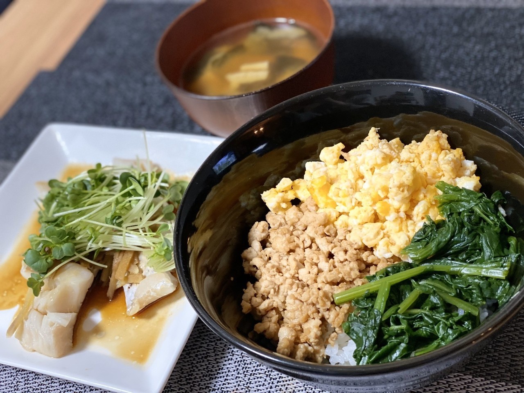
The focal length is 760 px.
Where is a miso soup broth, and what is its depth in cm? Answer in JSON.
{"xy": [250, 57], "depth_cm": 45.0}
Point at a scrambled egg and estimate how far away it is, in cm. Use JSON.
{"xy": [378, 187], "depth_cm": 32.8}
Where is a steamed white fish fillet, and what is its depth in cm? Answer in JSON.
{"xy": [56, 311], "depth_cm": 36.2}
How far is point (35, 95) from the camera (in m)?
0.533
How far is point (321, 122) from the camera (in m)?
0.353
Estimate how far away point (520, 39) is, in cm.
44.4
